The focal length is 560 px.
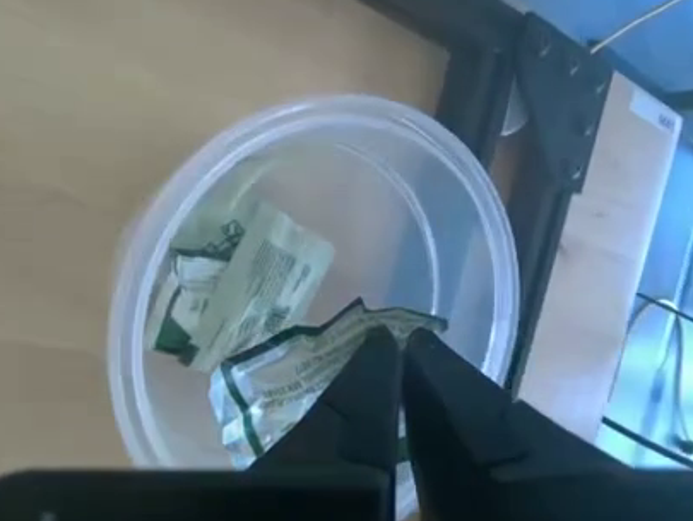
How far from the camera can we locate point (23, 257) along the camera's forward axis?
0.16m

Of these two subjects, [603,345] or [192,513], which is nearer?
[192,513]

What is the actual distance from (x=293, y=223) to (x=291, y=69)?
5.6 cm

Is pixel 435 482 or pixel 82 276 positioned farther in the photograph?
pixel 82 276

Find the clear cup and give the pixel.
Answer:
(467,239)

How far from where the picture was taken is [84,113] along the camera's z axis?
168 mm

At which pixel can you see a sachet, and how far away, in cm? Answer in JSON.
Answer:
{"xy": [283, 369], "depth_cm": 12.4}

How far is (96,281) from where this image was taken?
6.92 inches

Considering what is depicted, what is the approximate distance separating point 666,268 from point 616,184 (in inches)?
67.12

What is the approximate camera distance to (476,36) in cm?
22.1

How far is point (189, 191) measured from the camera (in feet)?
0.37

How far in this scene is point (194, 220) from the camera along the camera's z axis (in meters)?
0.18

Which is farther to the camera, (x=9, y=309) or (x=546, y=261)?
(x=546, y=261)

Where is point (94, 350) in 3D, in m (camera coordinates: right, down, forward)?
(-0.082, 0.029, 0.178)

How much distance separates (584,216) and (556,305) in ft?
0.17

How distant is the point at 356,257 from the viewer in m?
0.22

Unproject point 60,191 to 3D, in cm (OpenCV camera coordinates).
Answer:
(-8.7, -2.1, 16.7)

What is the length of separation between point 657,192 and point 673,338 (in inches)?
68.35

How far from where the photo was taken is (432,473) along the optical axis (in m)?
0.08
